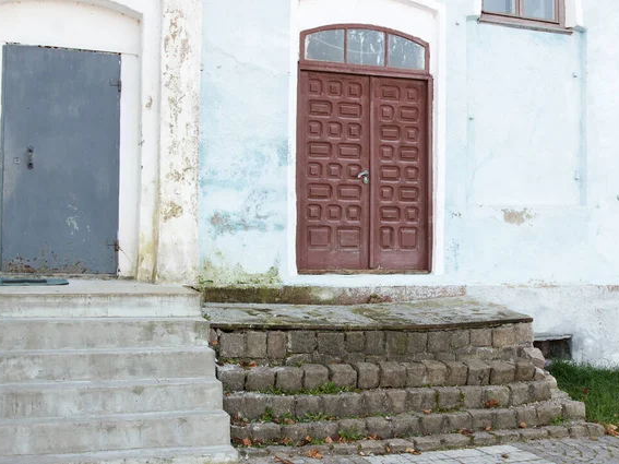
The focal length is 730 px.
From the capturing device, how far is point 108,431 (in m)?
4.60

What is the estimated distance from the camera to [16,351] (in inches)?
195

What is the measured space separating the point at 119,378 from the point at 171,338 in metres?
0.49

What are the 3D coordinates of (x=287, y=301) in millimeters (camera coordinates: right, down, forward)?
(-212, 679, 7103)

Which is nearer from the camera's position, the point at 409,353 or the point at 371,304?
the point at 409,353

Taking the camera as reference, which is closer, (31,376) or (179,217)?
(31,376)

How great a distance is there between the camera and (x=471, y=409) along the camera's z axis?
18.9 ft

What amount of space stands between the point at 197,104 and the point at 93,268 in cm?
184

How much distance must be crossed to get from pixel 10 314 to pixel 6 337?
245 millimetres

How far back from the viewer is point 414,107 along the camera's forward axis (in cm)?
776

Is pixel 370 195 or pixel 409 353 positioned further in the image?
pixel 370 195

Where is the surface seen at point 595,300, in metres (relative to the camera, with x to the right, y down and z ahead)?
(3.14, 0.76, 8.01)

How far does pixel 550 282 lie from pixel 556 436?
7.97ft

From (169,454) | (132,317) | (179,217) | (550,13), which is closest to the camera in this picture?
(169,454)

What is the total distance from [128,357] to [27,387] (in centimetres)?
66

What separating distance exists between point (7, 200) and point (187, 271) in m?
1.79

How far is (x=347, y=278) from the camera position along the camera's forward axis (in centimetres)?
733

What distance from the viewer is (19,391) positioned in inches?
182

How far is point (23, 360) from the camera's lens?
15.9 ft

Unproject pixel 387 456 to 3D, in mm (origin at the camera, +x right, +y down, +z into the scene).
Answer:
(544, 1577, 5118)

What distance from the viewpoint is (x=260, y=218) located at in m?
7.08

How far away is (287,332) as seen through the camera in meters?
5.76

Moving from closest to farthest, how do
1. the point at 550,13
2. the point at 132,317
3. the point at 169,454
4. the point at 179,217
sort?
the point at 169,454
the point at 132,317
the point at 179,217
the point at 550,13
